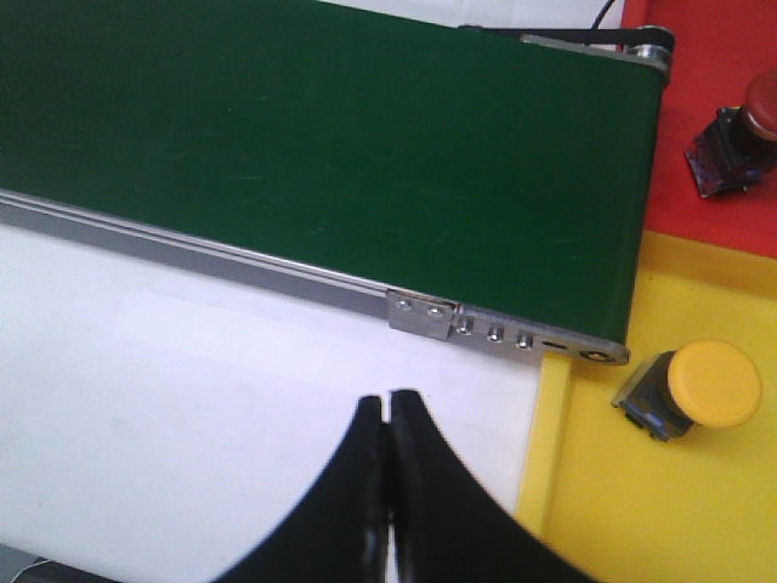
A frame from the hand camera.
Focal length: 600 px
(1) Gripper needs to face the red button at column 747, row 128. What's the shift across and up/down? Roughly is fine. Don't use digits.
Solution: Right by eighteen centimetres, then up by three centimetres
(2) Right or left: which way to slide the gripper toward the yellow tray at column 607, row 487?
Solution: Right
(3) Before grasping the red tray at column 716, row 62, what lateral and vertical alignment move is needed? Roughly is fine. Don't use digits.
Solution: Right by twenty-one centimetres, then up by six centimetres
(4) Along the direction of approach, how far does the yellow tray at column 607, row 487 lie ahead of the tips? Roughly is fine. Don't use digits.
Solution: Sixteen centimetres
